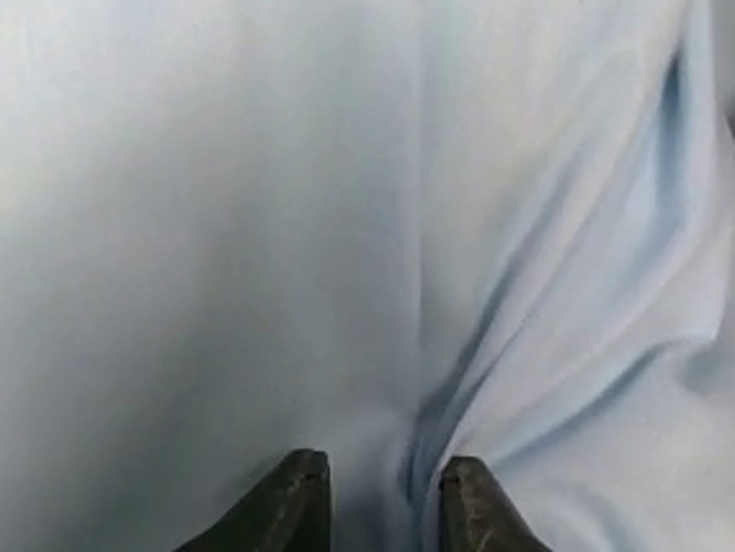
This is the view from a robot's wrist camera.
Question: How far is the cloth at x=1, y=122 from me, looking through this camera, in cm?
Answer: 15.2 cm from the camera.

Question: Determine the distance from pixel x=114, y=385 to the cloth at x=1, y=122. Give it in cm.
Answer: ~4.2 cm

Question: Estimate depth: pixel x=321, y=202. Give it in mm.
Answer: Roughly 168 mm from the viewpoint.

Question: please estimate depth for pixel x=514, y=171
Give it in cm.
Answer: Somewhere near 17.6 cm.

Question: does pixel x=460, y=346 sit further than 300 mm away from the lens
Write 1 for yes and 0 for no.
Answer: 0

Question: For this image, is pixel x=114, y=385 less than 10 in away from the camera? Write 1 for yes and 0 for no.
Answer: 1

